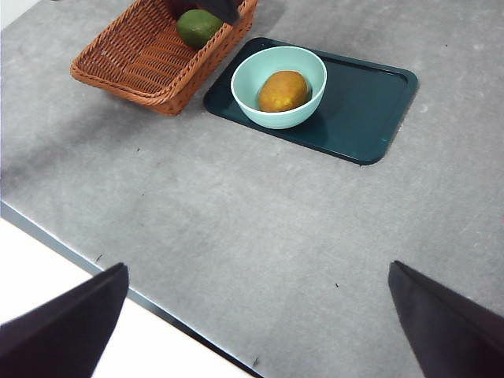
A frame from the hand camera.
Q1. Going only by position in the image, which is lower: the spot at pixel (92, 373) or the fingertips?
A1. The spot at pixel (92, 373).

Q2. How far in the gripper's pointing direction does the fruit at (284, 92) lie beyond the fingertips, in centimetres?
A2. Roughly 35.0 cm.

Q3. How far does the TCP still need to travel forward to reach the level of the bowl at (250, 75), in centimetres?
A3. Roughly 38.9 cm.

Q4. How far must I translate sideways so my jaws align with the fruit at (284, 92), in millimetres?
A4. Right 33 mm.

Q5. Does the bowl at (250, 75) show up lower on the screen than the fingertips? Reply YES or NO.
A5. NO.

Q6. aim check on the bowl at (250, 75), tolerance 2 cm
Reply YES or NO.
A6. NO.

